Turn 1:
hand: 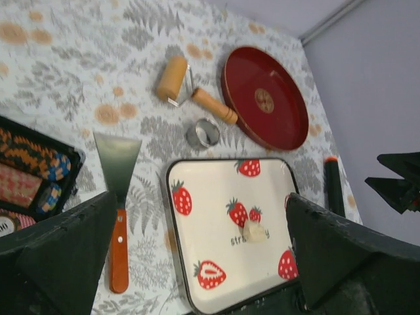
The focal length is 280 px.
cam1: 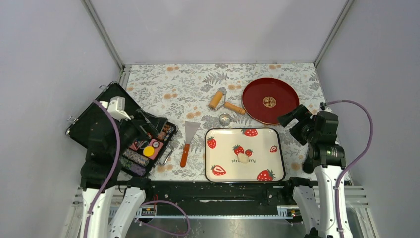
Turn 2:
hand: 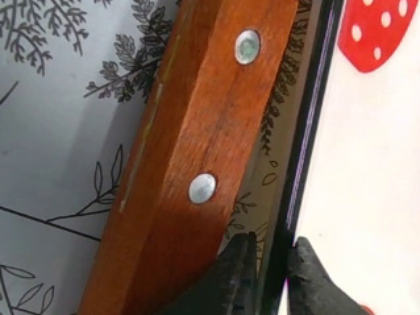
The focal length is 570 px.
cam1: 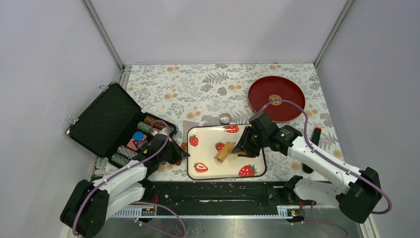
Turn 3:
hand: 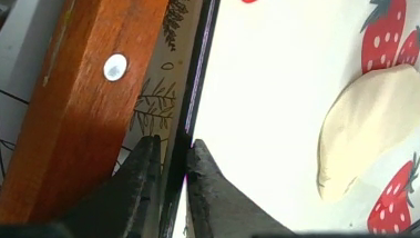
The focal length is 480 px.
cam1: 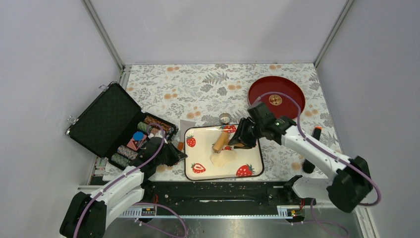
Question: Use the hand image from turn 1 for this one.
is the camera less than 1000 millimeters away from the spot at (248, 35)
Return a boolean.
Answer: True

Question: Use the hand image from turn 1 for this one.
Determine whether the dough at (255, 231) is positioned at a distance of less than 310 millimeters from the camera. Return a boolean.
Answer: False

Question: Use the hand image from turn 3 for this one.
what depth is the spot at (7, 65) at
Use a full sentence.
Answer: Along the camera's viewing axis, the spot at (7, 65) is 107 millimeters out.

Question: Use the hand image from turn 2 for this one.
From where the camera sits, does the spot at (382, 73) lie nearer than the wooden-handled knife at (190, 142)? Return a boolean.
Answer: False

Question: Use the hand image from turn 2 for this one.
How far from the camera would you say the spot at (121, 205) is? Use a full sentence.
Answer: By my estimate, the spot at (121, 205) is 117 millimeters from the camera.

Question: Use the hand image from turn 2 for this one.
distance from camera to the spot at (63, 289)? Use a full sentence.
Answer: The camera is separated from the spot at (63, 289) by 126 millimeters.

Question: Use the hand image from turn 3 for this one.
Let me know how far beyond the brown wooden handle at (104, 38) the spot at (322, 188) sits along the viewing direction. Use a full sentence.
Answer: The front-to-back separation from the brown wooden handle at (104, 38) back to the spot at (322, 188) is 157 millimeters.

